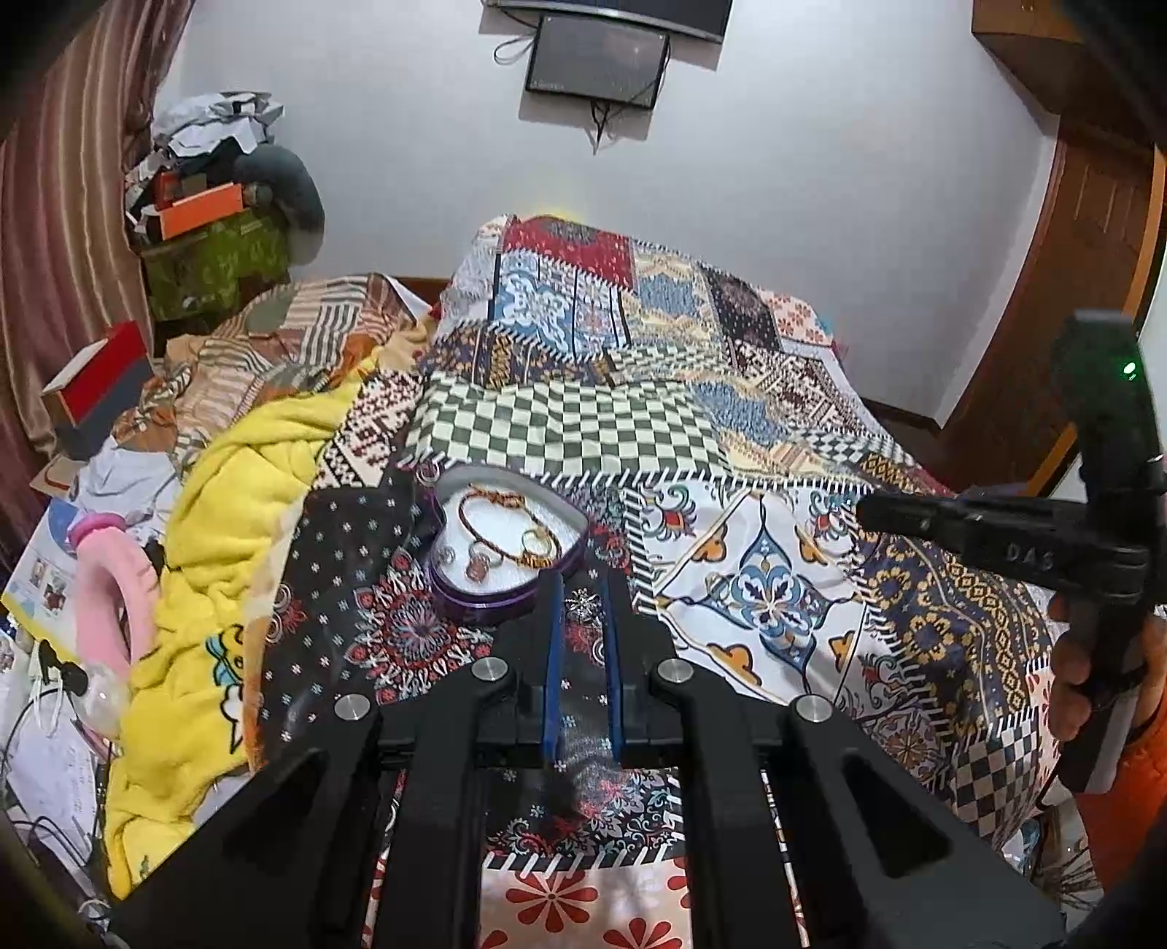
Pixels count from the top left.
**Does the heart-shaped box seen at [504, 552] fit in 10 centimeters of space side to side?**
yep

